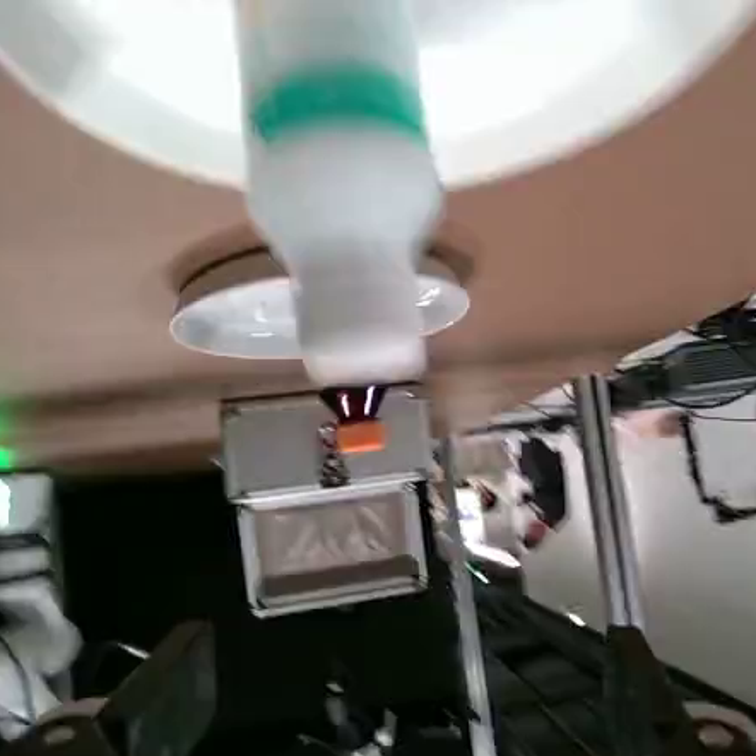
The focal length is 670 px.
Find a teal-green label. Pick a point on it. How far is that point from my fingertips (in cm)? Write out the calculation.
Where the fingertips would meet: pixel (414, 635), depth: about 15.6 cm
Teal-green label: pixel (337, 93), depth: about 14.4 cm
Forward = object depth - fingertip depth = 14.4 - 15.6 = -1.2 cm
Right of the fingertips: about -1.6 cm
Down from the fingertips: about -12.2 cm
Distance = sqrt(forward^2 + right^2 + down^2) = sqrt((-1.2)^2 + (-1.6)^2 + (-12.2)^2) = 12.4 cm
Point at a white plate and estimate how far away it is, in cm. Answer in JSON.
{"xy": [532, 81], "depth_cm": 20.6}
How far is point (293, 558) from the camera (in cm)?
95.9
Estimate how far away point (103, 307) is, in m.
0.39
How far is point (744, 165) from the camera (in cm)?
31.9
